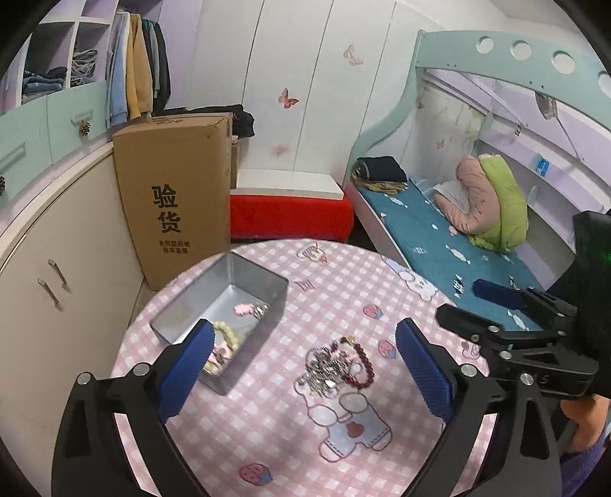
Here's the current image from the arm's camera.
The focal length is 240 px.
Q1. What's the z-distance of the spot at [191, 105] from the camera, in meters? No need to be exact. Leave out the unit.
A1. 1.10

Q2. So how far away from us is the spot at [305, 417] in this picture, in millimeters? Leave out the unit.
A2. 216

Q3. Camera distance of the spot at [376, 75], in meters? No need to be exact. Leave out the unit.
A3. 1.16

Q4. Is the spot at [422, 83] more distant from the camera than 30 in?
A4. yes

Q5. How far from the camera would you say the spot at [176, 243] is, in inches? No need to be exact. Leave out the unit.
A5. 36

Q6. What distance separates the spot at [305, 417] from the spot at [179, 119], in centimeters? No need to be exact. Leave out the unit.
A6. 101

